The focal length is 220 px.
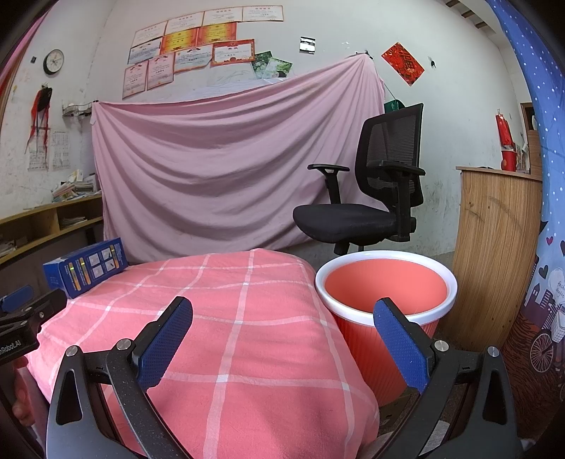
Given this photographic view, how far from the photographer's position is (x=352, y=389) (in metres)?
0.146

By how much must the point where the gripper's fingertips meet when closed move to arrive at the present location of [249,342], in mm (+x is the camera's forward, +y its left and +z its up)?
(69, 32, -70)

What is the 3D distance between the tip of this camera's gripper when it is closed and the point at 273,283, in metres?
0.206

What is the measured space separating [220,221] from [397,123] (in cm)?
102.6

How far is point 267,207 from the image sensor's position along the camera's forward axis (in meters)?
1.179

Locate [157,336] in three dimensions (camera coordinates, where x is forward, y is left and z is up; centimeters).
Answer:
(7.1, 4.9, -4.1)

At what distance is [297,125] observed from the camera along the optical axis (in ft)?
3.611

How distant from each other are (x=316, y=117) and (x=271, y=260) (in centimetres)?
98.7

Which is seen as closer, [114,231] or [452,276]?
[452,276]

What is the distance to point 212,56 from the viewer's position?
3.166ft

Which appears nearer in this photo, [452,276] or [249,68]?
[452,276]

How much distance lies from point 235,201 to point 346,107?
86.5 cm

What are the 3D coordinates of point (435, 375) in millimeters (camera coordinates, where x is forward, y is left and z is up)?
(45, -50, -45)

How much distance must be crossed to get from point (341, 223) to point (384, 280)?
0.806 ft

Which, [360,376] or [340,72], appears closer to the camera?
[360,376]

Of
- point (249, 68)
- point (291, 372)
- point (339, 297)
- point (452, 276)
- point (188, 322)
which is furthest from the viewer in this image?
point (249, 68)

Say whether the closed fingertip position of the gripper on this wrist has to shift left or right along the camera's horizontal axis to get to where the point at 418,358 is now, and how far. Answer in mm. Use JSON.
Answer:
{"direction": "right", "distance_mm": 49}

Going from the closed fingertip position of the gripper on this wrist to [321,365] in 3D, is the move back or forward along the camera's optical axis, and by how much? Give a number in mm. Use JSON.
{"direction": "forward", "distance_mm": 38}

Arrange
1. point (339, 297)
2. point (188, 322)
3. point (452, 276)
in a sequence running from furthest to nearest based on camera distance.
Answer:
point (339, 297), point (452, 276), point (188, 322)

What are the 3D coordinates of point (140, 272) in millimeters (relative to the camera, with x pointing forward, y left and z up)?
(399, 305, -79)

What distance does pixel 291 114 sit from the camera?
1090 millimetres

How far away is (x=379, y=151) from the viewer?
904 millimetres

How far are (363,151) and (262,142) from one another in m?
0.543

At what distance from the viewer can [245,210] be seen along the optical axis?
1168mm

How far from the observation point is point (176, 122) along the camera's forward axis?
3.284ft

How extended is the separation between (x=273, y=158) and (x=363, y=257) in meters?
0.825

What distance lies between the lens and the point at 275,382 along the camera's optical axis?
14.4 cm
